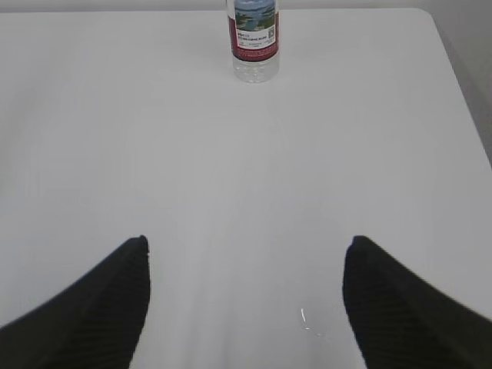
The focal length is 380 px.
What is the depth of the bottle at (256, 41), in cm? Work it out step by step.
Actual size: about 5.8 cm
Opposite edges: (231, 41), (278, 41)
Apparent size = 278 - 231 = 47 px
Distance = focal length * actual size / apparent size = 380 * 5.8 / 47 = 46.9 cm
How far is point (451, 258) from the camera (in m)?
0.34
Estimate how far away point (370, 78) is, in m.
0.50
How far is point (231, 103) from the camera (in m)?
0.48
